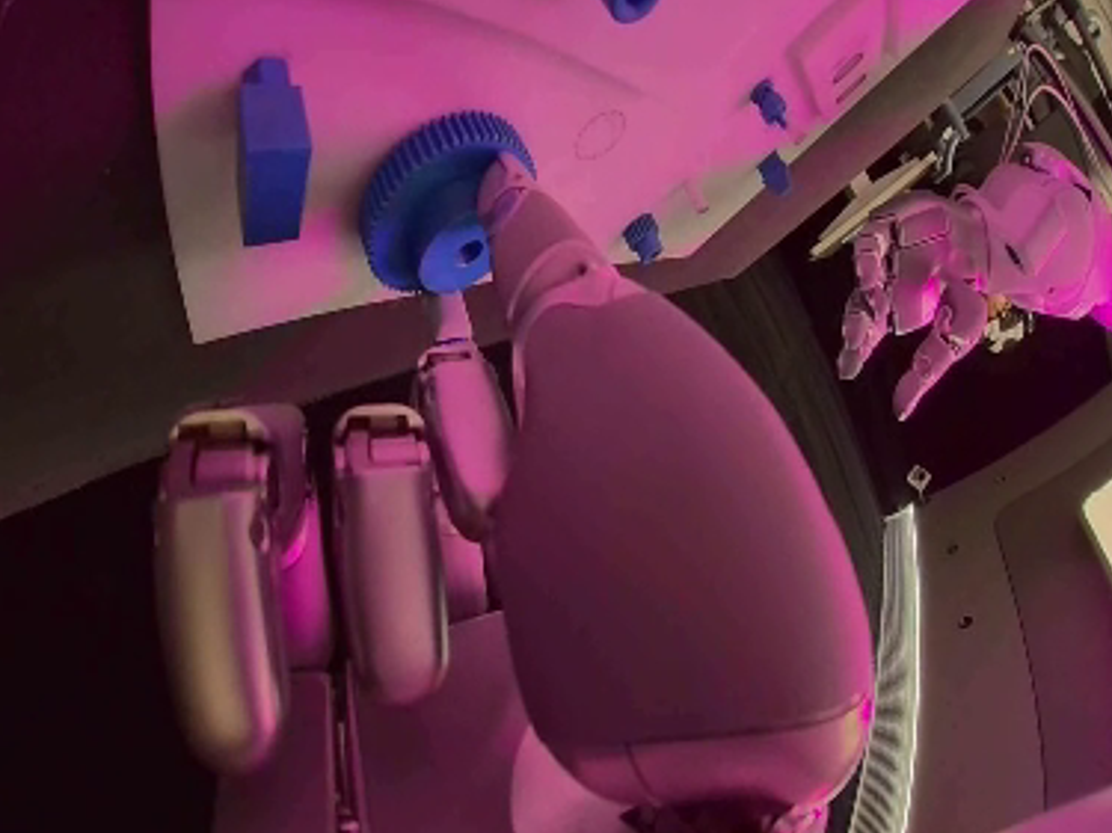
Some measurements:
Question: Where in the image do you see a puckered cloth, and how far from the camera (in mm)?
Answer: can't see any puckered cloth

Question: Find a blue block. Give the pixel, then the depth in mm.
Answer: (274, 146), 59 millimeters

